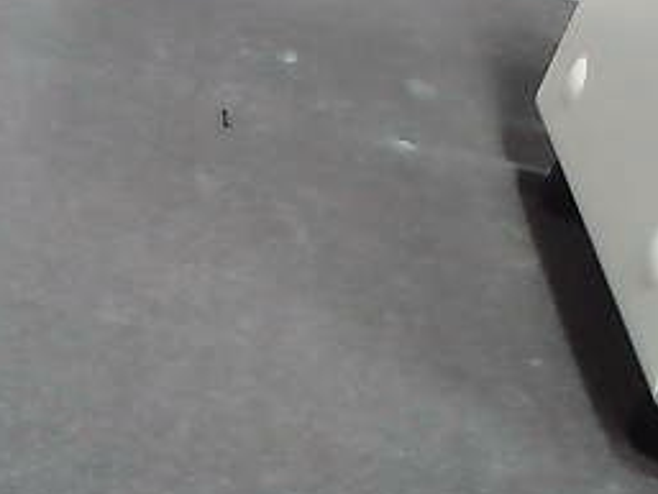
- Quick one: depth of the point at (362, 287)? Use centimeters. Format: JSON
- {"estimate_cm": 39.9}
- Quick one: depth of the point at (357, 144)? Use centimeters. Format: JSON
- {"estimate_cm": 49.1}
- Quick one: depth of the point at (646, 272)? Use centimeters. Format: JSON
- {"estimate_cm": 36.4}
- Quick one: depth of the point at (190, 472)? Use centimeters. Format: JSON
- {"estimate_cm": 30.0}
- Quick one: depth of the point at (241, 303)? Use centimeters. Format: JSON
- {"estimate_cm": 37.1}
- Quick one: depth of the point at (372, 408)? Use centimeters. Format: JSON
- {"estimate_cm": 34.6}
